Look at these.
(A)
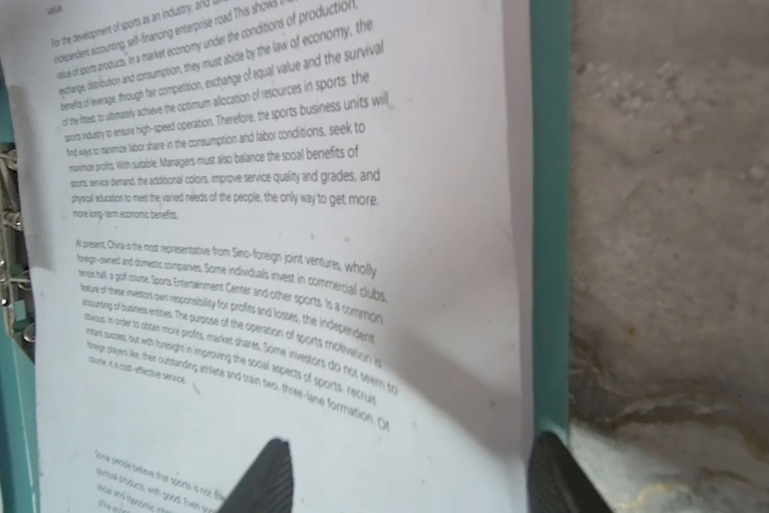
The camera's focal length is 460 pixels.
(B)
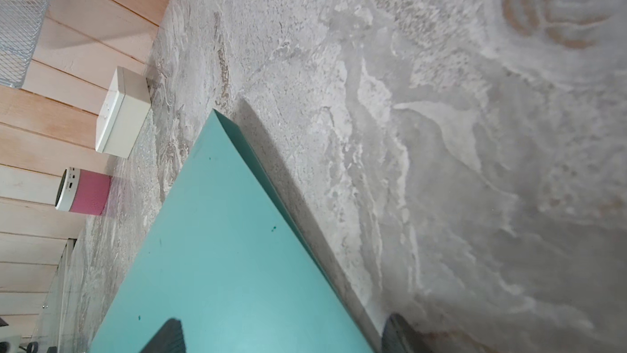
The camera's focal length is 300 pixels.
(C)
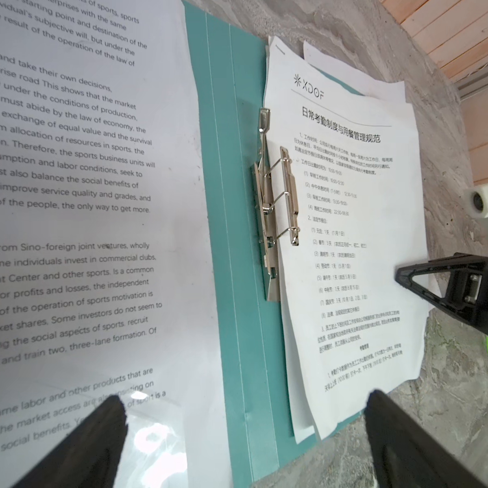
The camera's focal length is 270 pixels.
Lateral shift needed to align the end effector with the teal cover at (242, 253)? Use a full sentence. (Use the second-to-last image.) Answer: The off-center distance of the teal cover at (242, 253) from the gripper centerline is 0.018m left.
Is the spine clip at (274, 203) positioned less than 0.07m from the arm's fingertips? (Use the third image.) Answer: no
